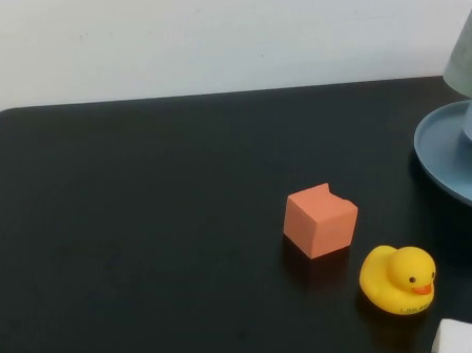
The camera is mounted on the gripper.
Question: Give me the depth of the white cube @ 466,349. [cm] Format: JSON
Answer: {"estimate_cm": 41.1}

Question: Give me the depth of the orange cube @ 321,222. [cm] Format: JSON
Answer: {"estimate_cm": 48.6}

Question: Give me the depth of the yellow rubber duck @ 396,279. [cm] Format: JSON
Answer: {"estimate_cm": 45.2}

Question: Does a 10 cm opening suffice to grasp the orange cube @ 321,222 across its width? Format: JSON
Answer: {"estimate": true}

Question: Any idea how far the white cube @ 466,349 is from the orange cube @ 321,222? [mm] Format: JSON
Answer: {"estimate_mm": 133}

